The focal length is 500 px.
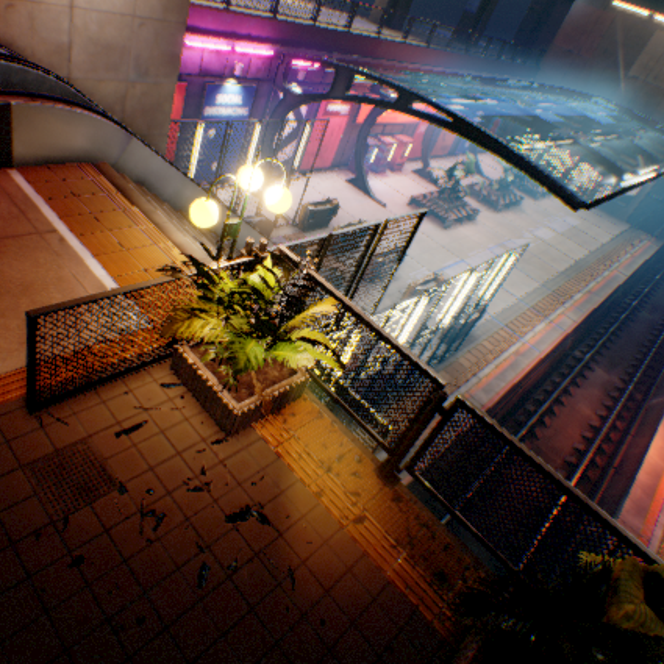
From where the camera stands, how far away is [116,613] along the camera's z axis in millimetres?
3565

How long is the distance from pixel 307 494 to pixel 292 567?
0.71 m

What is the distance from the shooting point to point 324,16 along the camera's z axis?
3252 centimetres

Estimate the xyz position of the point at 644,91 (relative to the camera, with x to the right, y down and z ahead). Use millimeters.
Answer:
(22513, -17597, 37391)

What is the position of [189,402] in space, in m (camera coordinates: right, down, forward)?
(-1.49, 0.72, 5.14)

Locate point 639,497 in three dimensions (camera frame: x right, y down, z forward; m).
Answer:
(9.34, 5.01, 16.63)

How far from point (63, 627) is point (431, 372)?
3.52 metres

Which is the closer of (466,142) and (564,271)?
(564,271)

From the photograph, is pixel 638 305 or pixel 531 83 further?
pixel 531 83

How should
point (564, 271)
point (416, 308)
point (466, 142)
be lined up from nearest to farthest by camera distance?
point (416, 308)
point (564, 271)
point (466, 142)

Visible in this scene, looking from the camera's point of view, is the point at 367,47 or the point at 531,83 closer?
the point at 367,47

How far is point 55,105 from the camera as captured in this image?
23.3 ft

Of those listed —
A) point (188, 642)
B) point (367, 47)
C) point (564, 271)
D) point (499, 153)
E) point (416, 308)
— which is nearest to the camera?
point (188, 642)

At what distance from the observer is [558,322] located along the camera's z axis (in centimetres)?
2384

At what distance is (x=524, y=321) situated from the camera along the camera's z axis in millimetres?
22768

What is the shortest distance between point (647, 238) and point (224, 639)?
146ft

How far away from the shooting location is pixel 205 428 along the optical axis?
4.97 meters

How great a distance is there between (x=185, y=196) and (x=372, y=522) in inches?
304

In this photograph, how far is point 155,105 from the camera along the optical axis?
12997 mm

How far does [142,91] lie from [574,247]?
2830 centimetres

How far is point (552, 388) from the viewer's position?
71.7ft

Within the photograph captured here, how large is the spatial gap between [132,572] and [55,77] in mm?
8725

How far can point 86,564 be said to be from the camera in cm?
371
